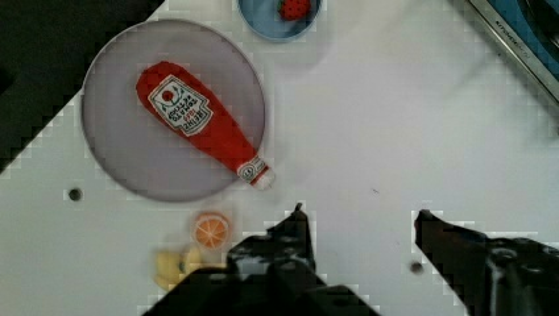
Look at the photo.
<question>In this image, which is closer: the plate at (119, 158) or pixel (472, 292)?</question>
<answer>It looks like pixel (472, 292) is nearer.</answer>
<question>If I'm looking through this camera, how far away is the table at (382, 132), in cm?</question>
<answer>Estimated at 54.9 cm.</answer>
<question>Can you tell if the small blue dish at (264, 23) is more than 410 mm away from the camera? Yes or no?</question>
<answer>Yes</answer>
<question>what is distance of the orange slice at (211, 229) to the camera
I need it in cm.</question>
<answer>54.4 cm or so.</answer>
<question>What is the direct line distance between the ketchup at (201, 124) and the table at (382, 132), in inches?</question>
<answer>Roughly 9.5 in in a straight line.</answer>
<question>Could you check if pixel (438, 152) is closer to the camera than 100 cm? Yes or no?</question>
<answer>Yes</answer>
